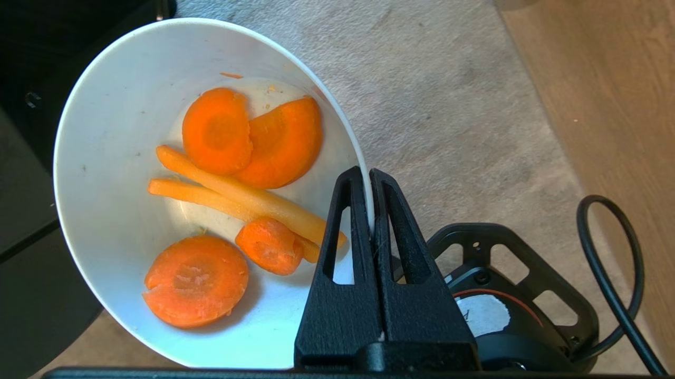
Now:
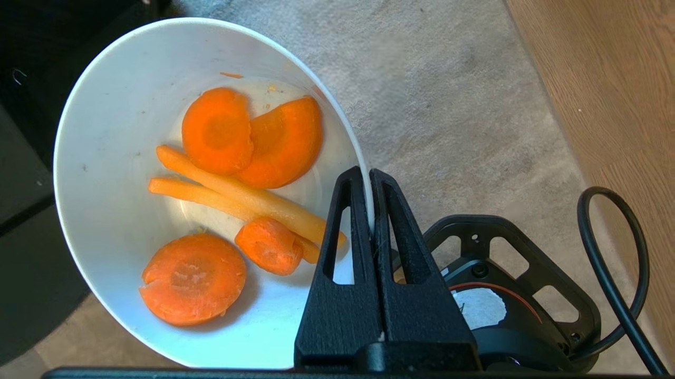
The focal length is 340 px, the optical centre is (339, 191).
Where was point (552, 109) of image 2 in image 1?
[549, 120]
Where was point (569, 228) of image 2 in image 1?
[567, 236]
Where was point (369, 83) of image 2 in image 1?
[370, 96]
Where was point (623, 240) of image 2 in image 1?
[620, 246]
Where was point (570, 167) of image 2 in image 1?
[567, 175]
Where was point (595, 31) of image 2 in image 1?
[589, 44]
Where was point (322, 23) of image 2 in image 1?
[323, 38]
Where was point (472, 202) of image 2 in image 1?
[473, 211]
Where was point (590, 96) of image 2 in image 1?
[586, 107]
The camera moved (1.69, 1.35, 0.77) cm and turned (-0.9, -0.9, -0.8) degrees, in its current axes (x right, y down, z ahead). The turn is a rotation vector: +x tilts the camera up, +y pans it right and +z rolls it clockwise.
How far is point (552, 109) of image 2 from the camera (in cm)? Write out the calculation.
In image 1: (549, 120)
Lens distortion: small
Corrected for the turn = (549, 120) rotated by (0.9, 0.9, 0.8) degrees = (558, 117)
Disparity in y = 117 − 109 = 8 px, too small to triangulate
Depth by eye ≈ 69.6 cm
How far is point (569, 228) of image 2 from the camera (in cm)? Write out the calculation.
In image 1: (567, 236)
Lens distortion: small
Corrected for the turn = (567, 236) rotated by (0.9, 0.9, 0.8) degrees = (574, 234)
Disparity in y = 234 − 228 = 6 px, too small to triangulate
Depth by eye ≈ 74.0 cm
